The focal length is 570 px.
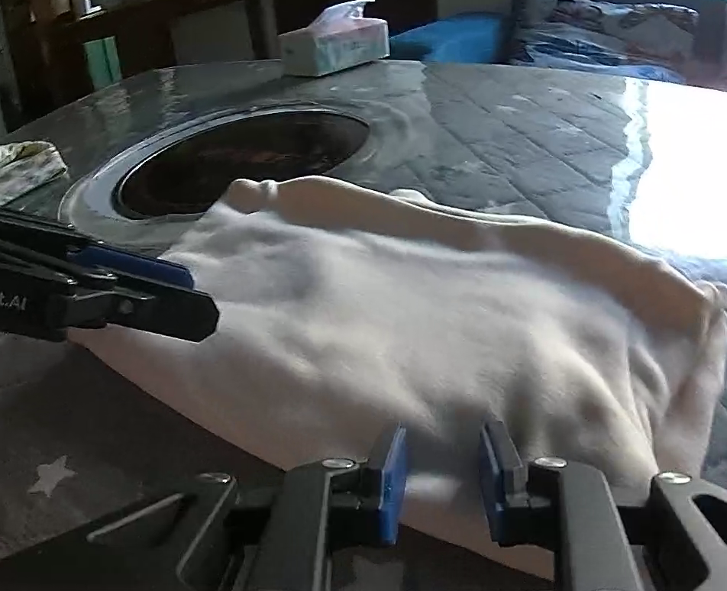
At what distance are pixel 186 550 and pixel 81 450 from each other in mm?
180

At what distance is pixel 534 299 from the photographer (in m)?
0.224

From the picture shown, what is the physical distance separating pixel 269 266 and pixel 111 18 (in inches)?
109.50

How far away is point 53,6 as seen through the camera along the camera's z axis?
3.556 m

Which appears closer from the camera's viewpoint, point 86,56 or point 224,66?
point 224,66

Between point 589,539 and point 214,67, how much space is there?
939 millimetres

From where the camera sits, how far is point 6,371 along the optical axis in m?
0.269

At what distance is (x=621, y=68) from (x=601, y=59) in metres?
0.079

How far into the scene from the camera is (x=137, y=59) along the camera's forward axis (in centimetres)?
306.1

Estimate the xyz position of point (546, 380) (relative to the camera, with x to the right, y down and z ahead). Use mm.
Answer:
(59, 28, 177)

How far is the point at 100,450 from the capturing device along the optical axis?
0.700 ft

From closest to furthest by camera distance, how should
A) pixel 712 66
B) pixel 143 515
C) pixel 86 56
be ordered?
1. pixel 143 515
2. pixel 712 66
3. pixel 86 56

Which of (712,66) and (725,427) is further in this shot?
(712,66)

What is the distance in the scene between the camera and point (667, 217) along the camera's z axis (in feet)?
1.009

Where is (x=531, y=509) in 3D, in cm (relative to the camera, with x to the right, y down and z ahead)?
(2.8, 3.6, 8.8)

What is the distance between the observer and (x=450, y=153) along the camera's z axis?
0.419m

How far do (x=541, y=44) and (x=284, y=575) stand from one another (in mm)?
1888

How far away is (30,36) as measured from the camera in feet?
12.010

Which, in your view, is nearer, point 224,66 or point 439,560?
point 439,560

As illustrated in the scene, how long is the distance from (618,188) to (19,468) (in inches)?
14.92

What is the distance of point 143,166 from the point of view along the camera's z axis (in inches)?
20.31

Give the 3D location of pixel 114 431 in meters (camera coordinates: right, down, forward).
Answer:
(-0.108, 0.057, 0.222)

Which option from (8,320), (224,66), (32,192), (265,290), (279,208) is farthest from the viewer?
(224,66)
